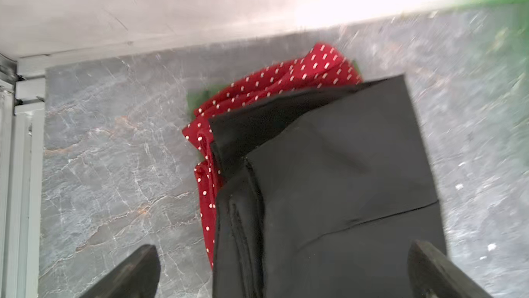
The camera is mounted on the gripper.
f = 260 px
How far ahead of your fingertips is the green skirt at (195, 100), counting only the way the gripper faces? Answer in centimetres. 22.5 cm
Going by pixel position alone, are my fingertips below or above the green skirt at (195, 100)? below
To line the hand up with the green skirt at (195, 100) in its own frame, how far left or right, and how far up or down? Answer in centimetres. 10.8 cm left, 3.9 cm down
